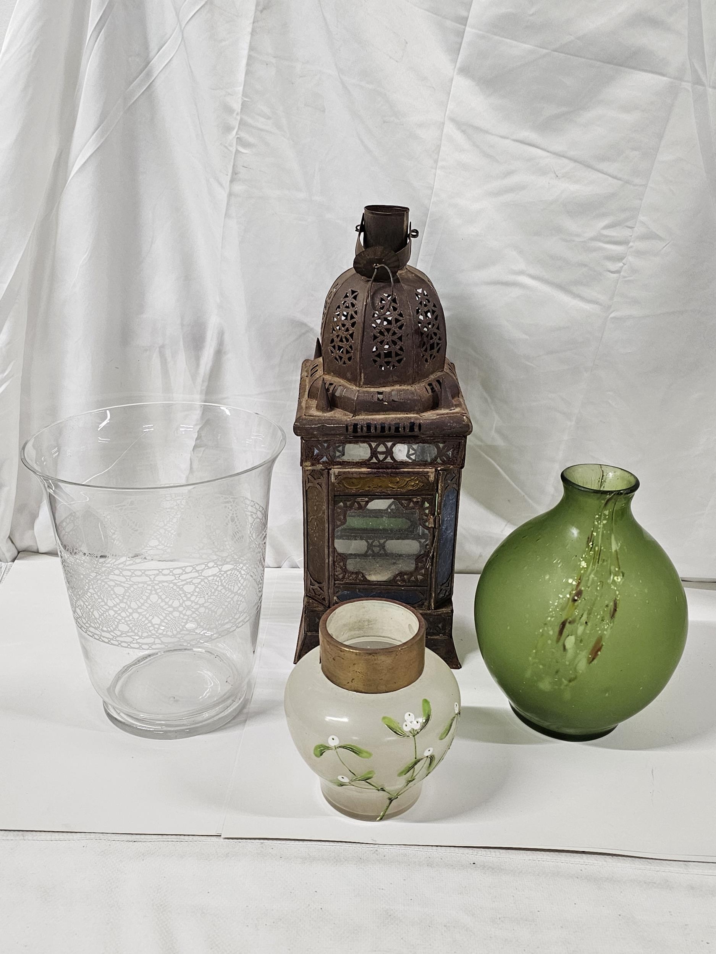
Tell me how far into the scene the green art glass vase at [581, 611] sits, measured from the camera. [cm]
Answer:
Approximately 89.7 centimeters
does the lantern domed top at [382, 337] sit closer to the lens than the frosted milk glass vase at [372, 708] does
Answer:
No
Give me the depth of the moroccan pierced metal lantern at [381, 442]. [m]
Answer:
Approximately 0.980 meters
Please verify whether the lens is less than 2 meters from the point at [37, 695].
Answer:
Yes
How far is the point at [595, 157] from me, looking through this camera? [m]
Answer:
Approximately 1.030 meters
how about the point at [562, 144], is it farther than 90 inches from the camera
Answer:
No
